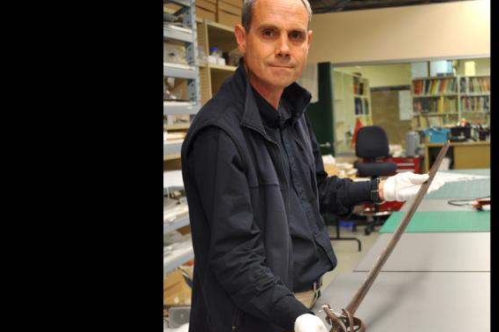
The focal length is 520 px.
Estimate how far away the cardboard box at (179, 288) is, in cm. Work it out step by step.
Edge pixels: (177, 267), (177, 305)
Physical size ≈ 21.0 cm
Size in pixels = 305 - 267 = 38 px
Distance = focal length × physical size / size in pixels = 520 × 21.0 / 38 = 287.4 cm
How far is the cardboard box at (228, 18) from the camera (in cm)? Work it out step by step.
Edge pixels: (217, 17), (240, 21)
Physical size ≈ 18.9 cm
Size in pixels = √((240 - 217)² + (21 - 17)²) = 23 px
Distance = focal length × physical size / size in pixels = 520 × 18.9 / 23 = 427.3 cm
